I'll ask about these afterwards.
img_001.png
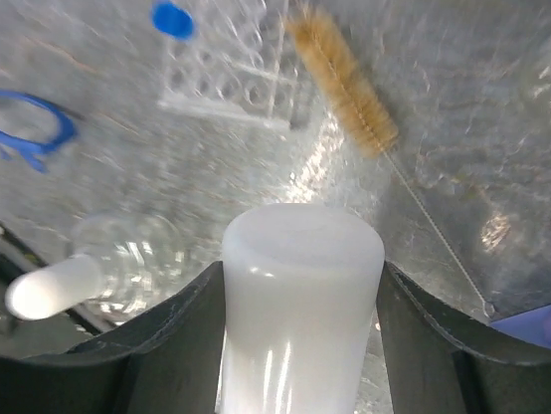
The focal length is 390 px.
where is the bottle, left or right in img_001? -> left
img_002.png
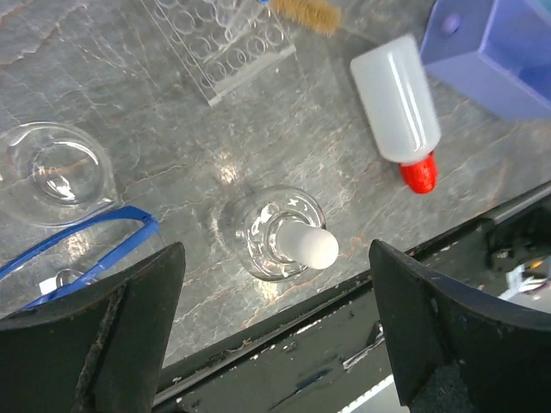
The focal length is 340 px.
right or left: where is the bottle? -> right
